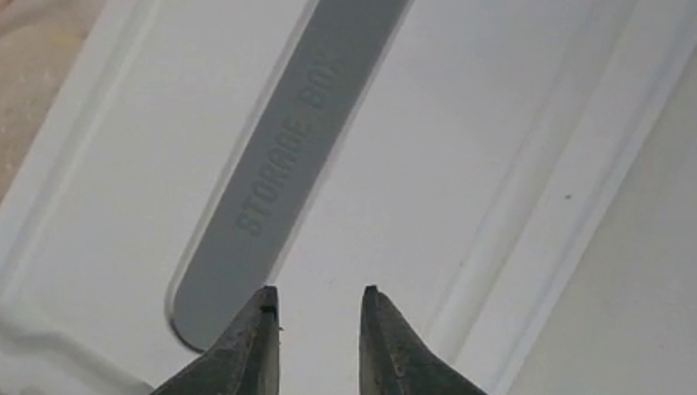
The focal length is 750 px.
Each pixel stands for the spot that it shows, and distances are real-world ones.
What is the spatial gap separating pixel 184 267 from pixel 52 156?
79 mm

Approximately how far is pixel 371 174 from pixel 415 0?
0.206 ft

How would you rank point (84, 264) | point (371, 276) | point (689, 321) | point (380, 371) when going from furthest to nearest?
1. point (84, 264)
2. point (371, 276)
3. point (689, 321)
4. point (380, 371)

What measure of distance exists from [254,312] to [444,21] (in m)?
0.164

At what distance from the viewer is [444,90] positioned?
0.861ft

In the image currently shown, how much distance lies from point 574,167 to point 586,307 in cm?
4.9

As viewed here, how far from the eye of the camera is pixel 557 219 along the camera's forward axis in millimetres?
261

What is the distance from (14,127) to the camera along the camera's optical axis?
0.375m

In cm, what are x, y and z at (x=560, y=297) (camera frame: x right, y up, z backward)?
(7.5, -3.5, -26.6)

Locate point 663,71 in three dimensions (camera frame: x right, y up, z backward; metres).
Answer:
(0.104, 0.042, -0.252)

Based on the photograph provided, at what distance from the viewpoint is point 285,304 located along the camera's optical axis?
0.929 ft

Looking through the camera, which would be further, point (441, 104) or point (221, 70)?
point (221, 70)

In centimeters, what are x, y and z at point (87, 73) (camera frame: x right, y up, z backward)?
(-10.9, 5.2, -31.1)

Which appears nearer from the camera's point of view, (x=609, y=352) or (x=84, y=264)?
(x=609, y=352)

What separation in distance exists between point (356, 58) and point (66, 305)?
16.3 centimetres

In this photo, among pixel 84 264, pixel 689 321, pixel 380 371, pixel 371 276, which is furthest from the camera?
pixel 84 264

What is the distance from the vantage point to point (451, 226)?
0.264 metres

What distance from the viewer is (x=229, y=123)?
0.290 metres

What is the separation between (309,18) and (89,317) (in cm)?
15.5

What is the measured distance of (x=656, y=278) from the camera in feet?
0.828

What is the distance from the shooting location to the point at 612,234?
0.849ft

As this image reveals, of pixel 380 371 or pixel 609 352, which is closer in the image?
pixel 380 371

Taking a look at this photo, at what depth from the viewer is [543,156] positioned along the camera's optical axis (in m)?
0.255
